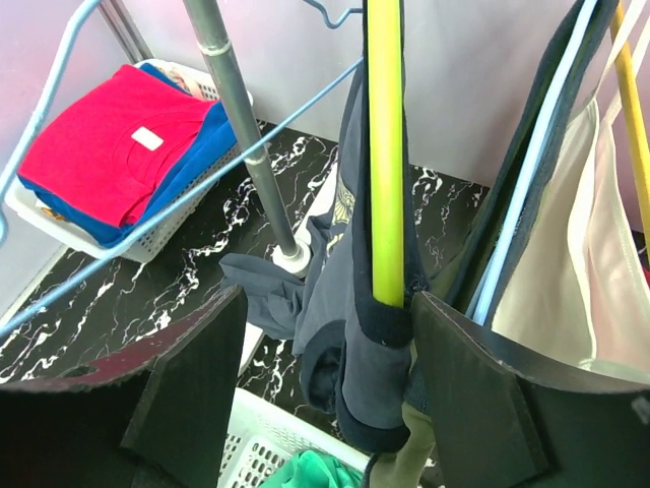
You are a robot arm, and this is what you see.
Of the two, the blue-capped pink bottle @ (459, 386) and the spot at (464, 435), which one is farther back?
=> not in frame
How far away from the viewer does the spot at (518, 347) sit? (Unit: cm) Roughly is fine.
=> about 9 cm
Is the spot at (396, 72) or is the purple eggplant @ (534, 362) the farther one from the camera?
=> can't see any purple eggplant
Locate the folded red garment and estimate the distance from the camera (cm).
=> (112, 142), 60 cm
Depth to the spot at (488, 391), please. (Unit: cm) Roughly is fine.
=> about 8 cm
